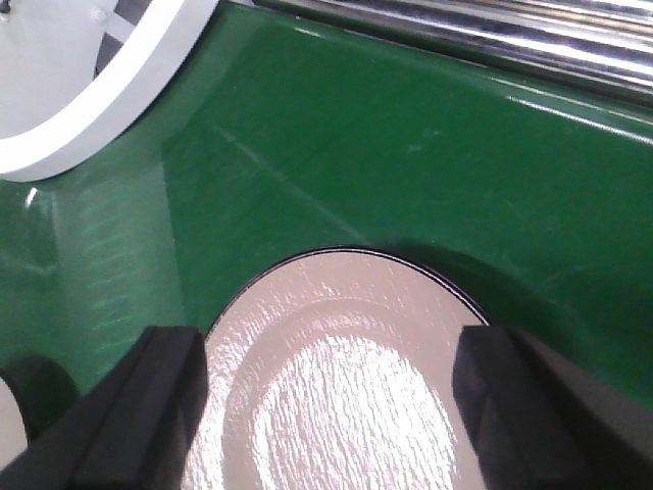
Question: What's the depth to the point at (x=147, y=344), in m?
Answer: 0.102 m.

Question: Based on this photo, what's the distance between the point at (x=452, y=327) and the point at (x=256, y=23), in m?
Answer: 0.308 m.

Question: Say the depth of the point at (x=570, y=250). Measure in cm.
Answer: 26.6 cm.

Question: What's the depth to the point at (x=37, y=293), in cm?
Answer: 50.4 cm.

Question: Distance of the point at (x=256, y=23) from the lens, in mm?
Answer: 425 mm.

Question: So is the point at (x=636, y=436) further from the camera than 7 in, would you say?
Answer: Nope.

